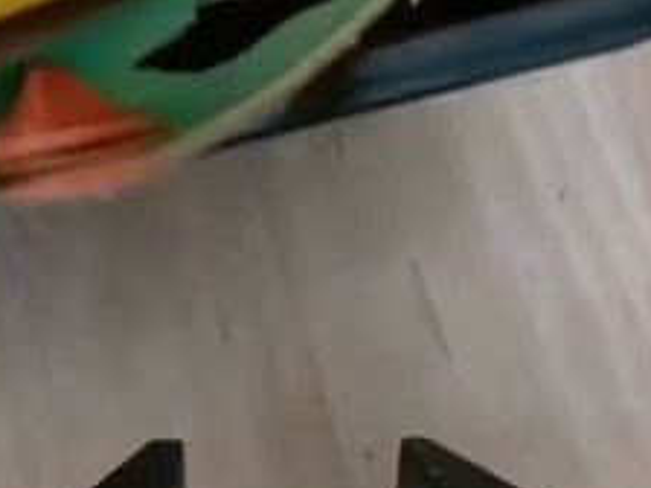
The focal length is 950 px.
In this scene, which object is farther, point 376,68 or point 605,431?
point 605,431

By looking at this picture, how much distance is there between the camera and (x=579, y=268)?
124 millimetres

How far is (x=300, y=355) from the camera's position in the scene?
121 mm

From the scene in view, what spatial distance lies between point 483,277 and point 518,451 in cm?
2.2

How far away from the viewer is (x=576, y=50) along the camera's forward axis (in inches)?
2.94

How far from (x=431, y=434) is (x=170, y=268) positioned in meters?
0.039

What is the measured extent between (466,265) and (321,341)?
0.068ft

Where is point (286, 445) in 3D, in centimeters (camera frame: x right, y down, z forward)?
(-0.5, 2.6, 12.0)

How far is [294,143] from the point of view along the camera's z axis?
0.124 metres

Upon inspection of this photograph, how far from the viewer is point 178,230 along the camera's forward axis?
122mm

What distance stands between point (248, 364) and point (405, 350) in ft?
0.066

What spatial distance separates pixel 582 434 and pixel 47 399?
0.224 ft

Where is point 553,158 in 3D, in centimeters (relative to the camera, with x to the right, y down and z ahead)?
(2.8, -1.1, 12.5)

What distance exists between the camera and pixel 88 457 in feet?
0.389

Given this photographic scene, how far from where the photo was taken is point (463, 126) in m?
0.125

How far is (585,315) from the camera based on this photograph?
0.403 feet

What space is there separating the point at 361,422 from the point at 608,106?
1.99 inches

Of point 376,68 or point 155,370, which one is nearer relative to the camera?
point 376,68

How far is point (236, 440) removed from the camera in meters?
0.119

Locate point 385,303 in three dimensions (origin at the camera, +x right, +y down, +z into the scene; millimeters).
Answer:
(7, 8, 122)
